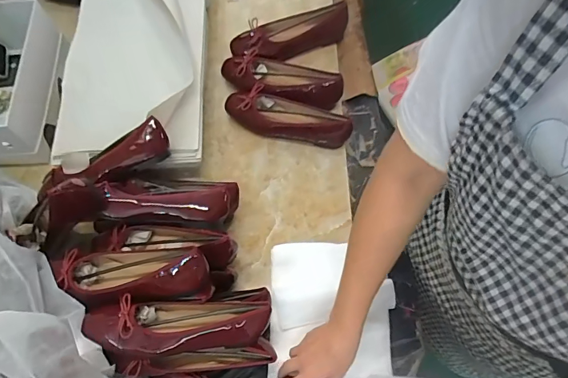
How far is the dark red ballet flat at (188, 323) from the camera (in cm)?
56.4
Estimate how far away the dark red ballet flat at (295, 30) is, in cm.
83.6
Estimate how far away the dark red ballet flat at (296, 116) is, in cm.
76.7
